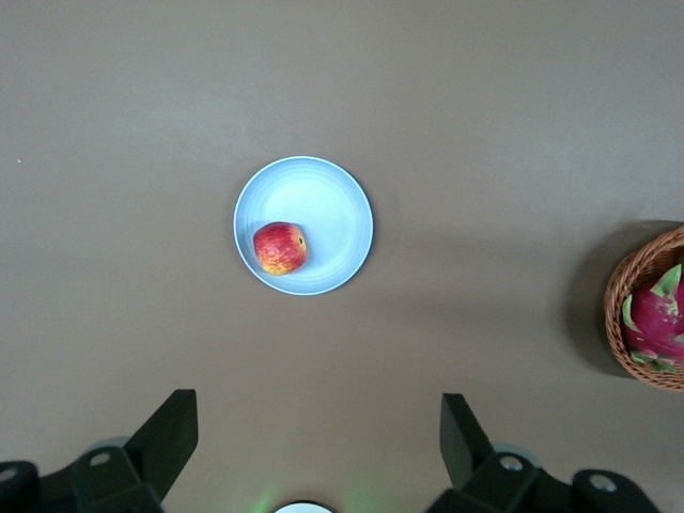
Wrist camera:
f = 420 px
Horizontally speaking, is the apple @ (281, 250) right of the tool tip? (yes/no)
no
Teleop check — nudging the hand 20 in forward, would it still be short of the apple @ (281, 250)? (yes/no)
no
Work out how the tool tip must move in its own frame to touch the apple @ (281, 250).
left: 3.0 in, up: 1.6 in, forward: 15.4 in
